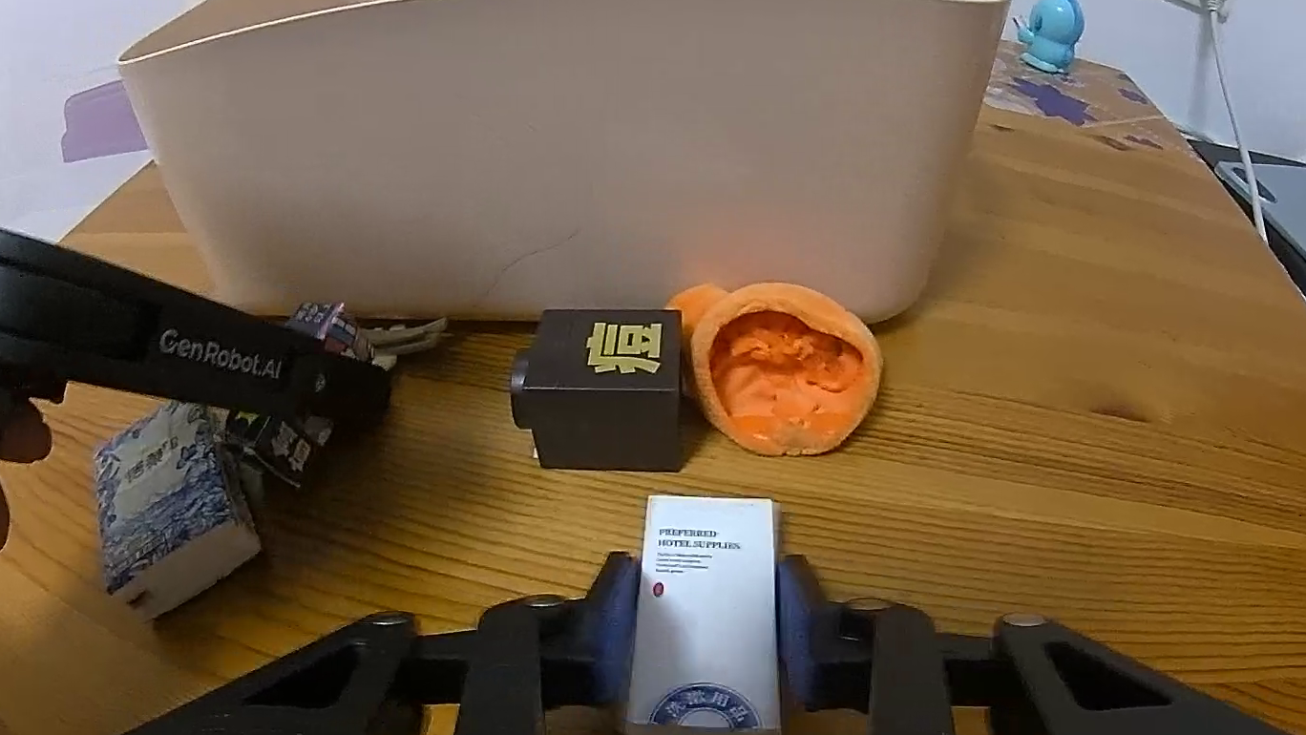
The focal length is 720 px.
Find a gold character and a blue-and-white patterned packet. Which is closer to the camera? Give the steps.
Gold character: at (624, 346), depth ≈ 18.6 cm
Blue-and-white patterned packet: at (173, 514), depth ≈ 15.2 cm
Compare the depths: 15.2 < 18.6
Closer to the camera: blue-and-white patterned packet
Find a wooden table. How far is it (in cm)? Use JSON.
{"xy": [1046, 428], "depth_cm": 21.2}
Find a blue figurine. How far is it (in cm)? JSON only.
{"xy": [1051, 30], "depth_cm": 45.4}
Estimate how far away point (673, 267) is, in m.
0.207
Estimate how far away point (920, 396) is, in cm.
22.0
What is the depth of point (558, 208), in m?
0.191
